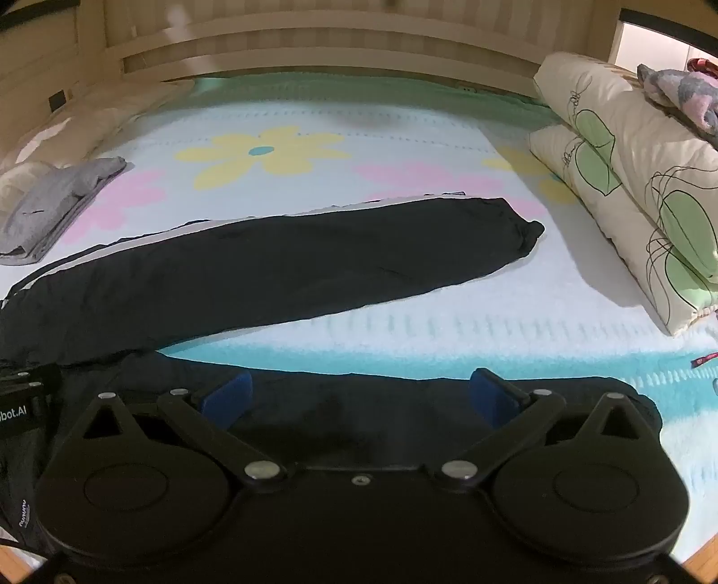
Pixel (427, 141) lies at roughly 59.4 cm from the camera.
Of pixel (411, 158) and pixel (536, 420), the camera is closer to pixel (536, 420).
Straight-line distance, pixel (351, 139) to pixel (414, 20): 61.7 cm.
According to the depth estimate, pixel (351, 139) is 57.3 cm from the camera.
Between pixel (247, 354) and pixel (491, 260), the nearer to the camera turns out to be pixel (247, 354).
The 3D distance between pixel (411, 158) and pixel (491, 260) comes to 27.2 cm.
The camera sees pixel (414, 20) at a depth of 76.2 cm.
